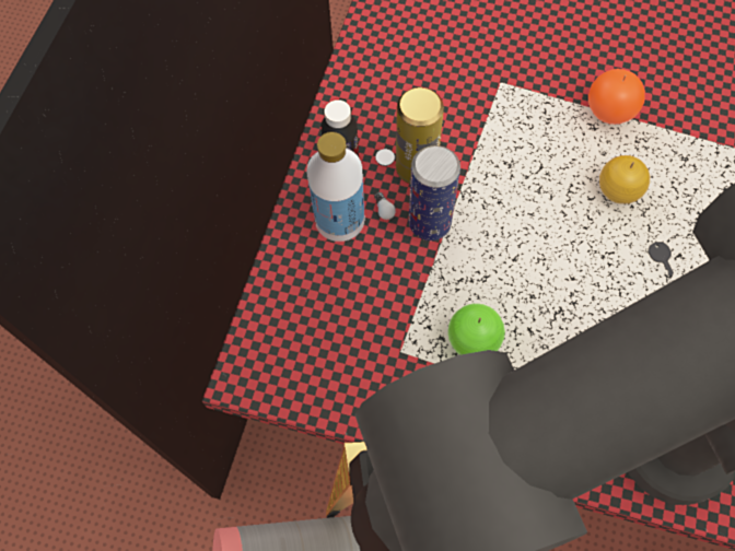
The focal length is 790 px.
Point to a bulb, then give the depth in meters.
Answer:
(384, 207), 0.965 meters

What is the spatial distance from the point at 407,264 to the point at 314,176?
0.551 feet

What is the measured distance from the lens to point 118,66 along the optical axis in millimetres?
843

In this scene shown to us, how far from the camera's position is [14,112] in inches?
27.07

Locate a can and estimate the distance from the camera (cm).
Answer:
(433,191), 85.8 cm

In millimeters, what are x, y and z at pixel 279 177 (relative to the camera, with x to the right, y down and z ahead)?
(-173, -193, 1559)

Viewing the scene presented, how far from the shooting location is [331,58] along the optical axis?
1.089m

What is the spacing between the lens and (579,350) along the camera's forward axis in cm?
37.2

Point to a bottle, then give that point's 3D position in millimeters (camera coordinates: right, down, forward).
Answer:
[336,189], at (-34, -94, 864)

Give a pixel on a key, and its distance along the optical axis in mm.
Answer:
[661, 255], 949 mm

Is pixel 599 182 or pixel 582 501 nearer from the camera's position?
pixel 582 501

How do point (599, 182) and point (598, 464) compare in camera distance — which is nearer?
point (598, 464)

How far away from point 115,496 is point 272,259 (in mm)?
999

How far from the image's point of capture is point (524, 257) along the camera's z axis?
37.61 inches

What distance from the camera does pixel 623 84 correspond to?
98.1 cm

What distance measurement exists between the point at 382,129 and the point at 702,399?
746 mm

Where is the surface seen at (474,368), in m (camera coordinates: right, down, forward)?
(0.053, 0.046, 0.393)

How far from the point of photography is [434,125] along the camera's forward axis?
890 millimetres

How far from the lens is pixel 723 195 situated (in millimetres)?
350

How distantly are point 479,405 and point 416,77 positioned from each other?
766 mm
